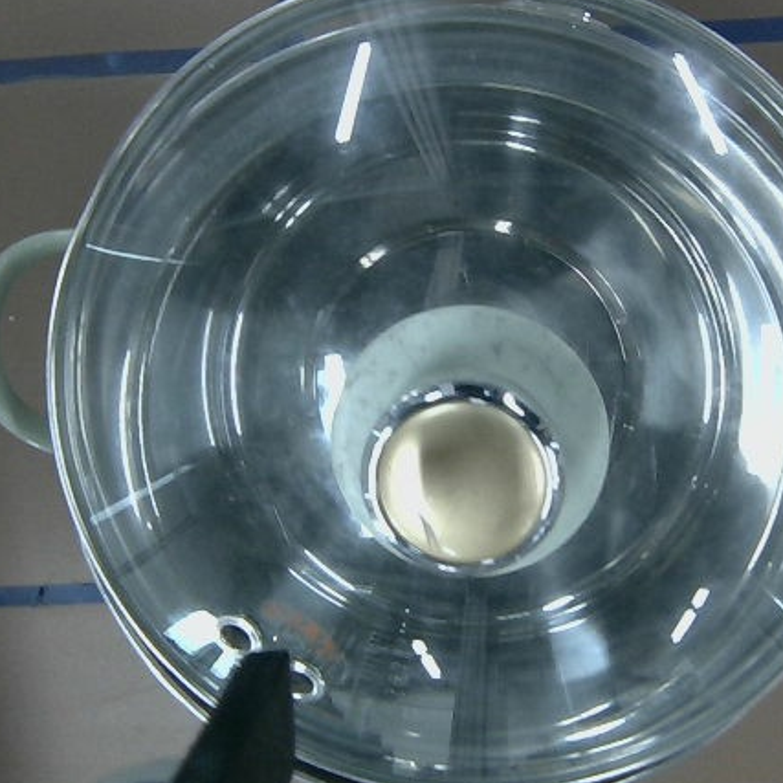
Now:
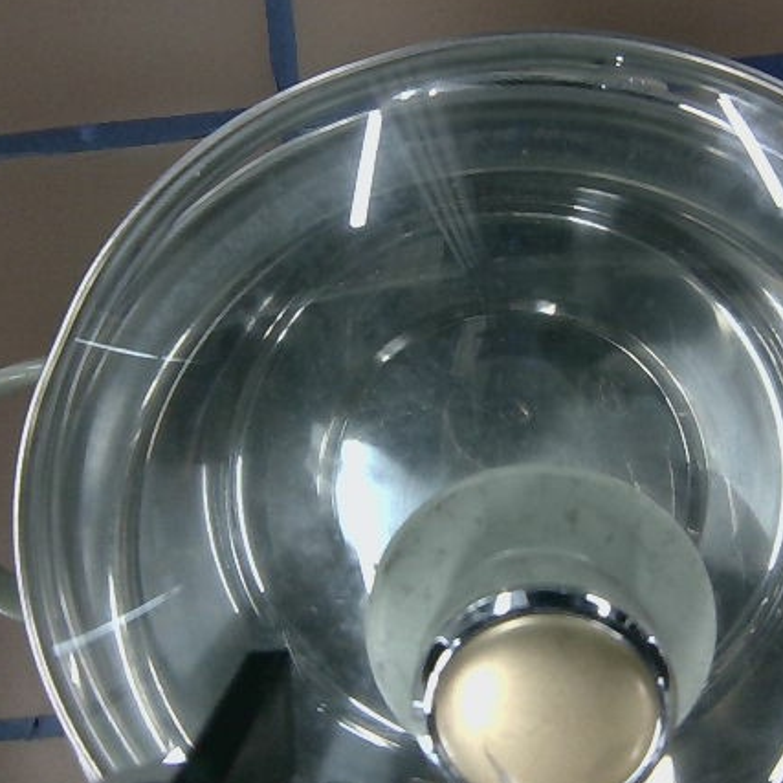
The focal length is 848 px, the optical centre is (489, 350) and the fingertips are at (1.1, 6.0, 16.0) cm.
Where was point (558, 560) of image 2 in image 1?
[481, 369]
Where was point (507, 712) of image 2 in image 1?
[432, 477]
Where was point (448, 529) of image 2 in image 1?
[398, 354]
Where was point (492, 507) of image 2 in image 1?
[434, 337]
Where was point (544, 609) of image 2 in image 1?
[466, 399]
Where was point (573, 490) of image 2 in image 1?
[497, 326]
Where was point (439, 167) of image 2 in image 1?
[413, 79]
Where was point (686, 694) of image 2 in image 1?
[580, 494]
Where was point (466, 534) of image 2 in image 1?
[413, 359]
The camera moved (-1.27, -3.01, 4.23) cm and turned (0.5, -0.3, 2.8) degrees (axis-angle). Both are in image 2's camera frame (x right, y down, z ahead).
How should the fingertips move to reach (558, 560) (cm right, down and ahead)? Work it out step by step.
In image 1: (481, 369)
Lens distortion: small
Corrected for the turn = (481, 369) rotated by (-0.5, 0.3, -2.8) degrees = (487, 377)
Shift in y = 377 - 560 = -183 px
Pixels from centre = 377 - 350 = 27 px
Depth = (focal length * move down - pixels from centre * move ahead) / shift = (848 * (-3.01) - 27 * 4.23) / (-183) = (-2552.48 - 114.21) / (-183) = -2666.69 / (-183) = 14.6 cm
Right of the camera = (x - centre x) * depth / focal length = (558 - 489) * 14.6 / 848 = 1.2 cm
Down from the camera = (y - centre y) * depth / focal length = (560 - 350) * 14.6 / 848 = 3.6 cm
Offset = (right, down, depth) - fingertips = (1.2, 3.6, 14.6) - (1.1, 6.0, 16.0) = (0.1, -2.4, -1.4) cm
Between the fingers? no
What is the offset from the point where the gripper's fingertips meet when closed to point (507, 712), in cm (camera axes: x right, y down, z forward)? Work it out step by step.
In image 1: (432, 477)
Lens distortion: small
Corrected for the turn = (432, 477) rotated by (-0.5, 0.3, -2.8) degrees = (443, 487)
Shift in y = 487 - 712 = -225 px
Pixels from centre = 487 - 350 = 137 px
Depth = (focal length * move down - pixels from centre * move ahead) / shift = (848 * (-3.01) - 137 * 4.23) / (-225) = (-2552.48 - 579.51) / (-225) = -3131.99 / (-225) = 13.9 cm
Right of the camera = (x - centre x) * depth / focal length = (507 - 489) * 13.9 / 848 = 0.3 cm
Down from the camera = (y - centre y) * depth / focal length = (712 - 350) * 13.9 / 848 = 5.9 cm
Offset = (right, down, depth) - fingertips = (0.3, 5.9, 13.9) - (1.1, 6.0, 16.0) = (-0.8, -0.1, -2.1) cm
Between the fingers? yes
